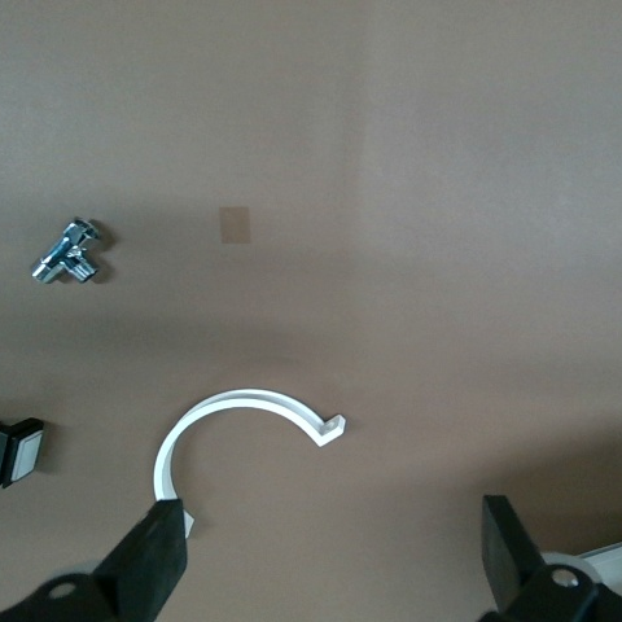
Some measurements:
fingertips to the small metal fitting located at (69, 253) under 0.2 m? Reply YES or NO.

NO

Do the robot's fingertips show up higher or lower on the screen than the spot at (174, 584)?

Higher

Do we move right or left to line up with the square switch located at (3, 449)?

Left

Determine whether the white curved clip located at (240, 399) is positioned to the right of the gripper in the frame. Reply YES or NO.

NO

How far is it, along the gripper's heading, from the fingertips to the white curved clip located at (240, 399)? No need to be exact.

27 cm

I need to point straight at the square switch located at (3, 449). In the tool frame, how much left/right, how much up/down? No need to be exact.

Left 29 cm, down 7 cm

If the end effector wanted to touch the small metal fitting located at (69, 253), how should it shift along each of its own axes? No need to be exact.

Left 23 cm, up 9 cm, forward 24 cm

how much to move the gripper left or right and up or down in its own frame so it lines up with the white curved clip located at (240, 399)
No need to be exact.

Left 10 cm, down 3 cm

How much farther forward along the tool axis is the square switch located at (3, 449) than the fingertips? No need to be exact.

24 cm

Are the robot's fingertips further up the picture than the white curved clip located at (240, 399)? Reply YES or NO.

NO

